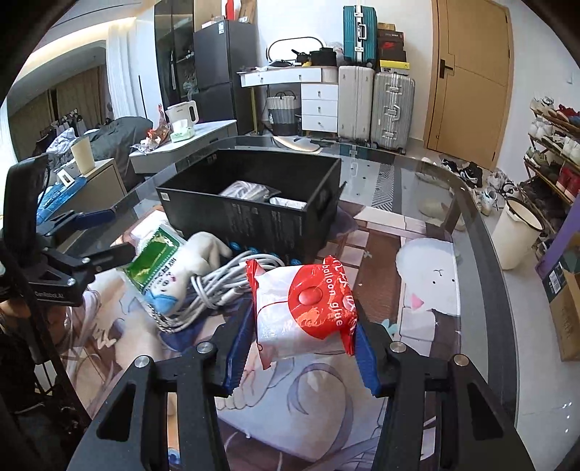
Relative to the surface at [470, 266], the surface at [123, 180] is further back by 109.0 cm.
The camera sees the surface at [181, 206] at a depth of 20.2 cm.
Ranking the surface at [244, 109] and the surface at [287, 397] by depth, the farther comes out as the surface at [244, 109].
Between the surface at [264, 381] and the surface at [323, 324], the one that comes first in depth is the surface at [323, 324].
